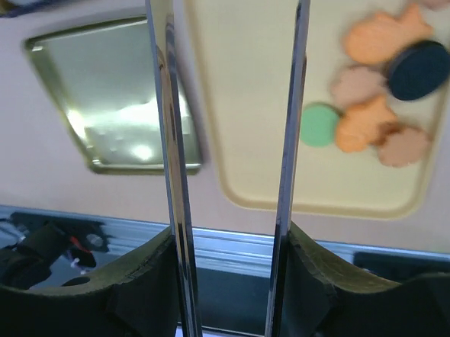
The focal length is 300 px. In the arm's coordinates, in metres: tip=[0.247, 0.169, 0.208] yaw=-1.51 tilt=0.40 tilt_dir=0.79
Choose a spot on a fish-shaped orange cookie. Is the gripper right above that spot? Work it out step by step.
Fish-shaped orange cookie: at (375, 40)
Going straight down, the gripper lands at: (288, 107)
Offset right in the image ≈ 0.067 m
Offset up in the image ≈ 0.064 m
Image right, in the arm's axes = (cos(yaw), sin(yaw)) = (cos(-1.51), sin(-1.51)) = (0.061, -0.998)
Image up, in the arm's axes = (-sin(yaw), cos(yaw)) = (0.998, 0.061)
Move = offset right * image right + offset up * image up = 0.067 * (0.061, -0.998) + 0.064 * (0.998, 0.061) = (0.068, -0.063) m
Target = tip + move = (0.247, 0.169) + (0.068, -0.063) = (0.315, 0.106) m
Distance to move = sqrt(0.068^2 + (-0.063)^2) = 0.093 m
Lined up (within 0.02 m)? 0.093 >= 0.02, so no
